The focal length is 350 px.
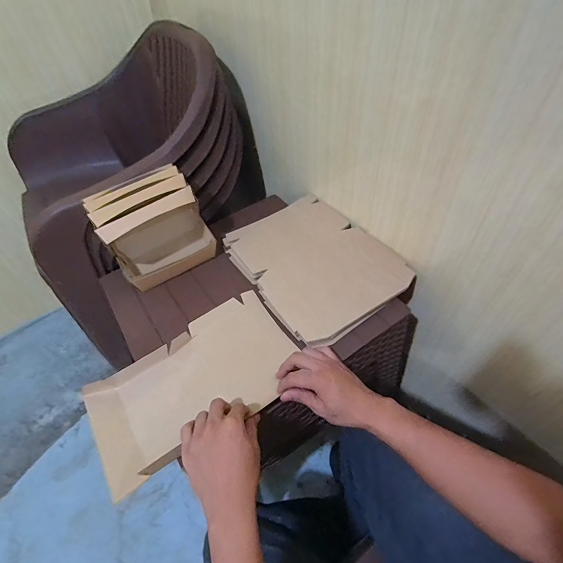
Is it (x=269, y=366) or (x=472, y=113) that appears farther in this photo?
(x=269, y=366)

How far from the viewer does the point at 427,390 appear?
2.660 ft

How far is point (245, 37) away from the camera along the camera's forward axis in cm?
73.3

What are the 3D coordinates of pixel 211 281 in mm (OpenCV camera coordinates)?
(-140, 1, 691)

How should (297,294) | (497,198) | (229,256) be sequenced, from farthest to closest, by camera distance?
1. (229,256)
2. (297,294)
3. (497,198)

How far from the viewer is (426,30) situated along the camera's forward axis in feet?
1.406

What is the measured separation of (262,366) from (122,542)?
0.741 m

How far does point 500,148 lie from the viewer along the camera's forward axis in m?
0.421

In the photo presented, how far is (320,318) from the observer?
23.75 inches

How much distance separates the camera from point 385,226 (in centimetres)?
66.0

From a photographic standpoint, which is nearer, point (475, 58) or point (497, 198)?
point (475, 58)

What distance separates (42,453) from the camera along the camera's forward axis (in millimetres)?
1084

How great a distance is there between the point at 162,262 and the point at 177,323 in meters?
0.165

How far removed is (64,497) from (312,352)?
0.948m

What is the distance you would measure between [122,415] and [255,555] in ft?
0.909

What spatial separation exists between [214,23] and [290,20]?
30.1cm

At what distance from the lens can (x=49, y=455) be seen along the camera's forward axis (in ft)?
3.501

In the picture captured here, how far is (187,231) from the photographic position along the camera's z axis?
755 millimetres

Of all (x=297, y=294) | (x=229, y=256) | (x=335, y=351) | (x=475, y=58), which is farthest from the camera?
(x=229, y=256)

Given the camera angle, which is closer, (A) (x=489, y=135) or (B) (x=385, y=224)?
(A) (x=489, y=135)

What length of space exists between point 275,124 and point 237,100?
13.6cm

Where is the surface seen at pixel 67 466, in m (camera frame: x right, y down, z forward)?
(-0.641, 0.553, 1.038)

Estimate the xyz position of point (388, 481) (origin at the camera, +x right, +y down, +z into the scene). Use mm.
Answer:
(167, 311, 541)
